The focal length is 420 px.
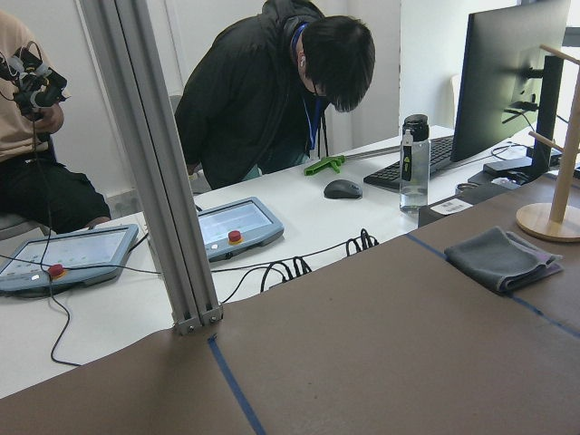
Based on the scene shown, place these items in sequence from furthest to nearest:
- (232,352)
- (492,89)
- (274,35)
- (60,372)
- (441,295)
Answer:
(274,35) → (492,89) → (60,372) → (441,295) → (232,352)

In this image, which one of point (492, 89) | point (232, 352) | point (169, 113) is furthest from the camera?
point (492, 89)

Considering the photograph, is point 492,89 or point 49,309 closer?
point 49,309

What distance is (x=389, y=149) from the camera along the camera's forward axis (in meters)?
1.46

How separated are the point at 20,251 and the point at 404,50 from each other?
74.96 inches

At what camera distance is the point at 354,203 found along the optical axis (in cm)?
114.0

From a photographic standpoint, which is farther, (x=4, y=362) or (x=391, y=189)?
(x=391, y=189)

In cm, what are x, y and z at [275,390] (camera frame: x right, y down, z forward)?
(-1.8, 20.3, 50.1)

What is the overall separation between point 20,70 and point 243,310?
2.658 feet

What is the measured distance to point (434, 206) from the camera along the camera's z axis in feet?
3.07

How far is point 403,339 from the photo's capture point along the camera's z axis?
0.55m

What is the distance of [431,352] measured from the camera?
0.53m

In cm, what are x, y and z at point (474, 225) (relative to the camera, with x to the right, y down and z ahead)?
(33.8, 1.0, 77.6)

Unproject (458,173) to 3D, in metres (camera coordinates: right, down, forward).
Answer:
(0.489, -0.136, 1.231)

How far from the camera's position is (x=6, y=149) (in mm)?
1342

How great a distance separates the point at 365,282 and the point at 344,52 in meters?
0.59

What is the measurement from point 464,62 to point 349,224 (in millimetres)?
432

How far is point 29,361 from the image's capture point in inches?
29.07

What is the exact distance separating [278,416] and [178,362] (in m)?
0.16

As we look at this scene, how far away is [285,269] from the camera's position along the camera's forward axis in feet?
2.53

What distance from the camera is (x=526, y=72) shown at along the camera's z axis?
40.83 inches

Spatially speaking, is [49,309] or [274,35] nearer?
[49,309]

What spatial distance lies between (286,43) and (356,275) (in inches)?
30.30
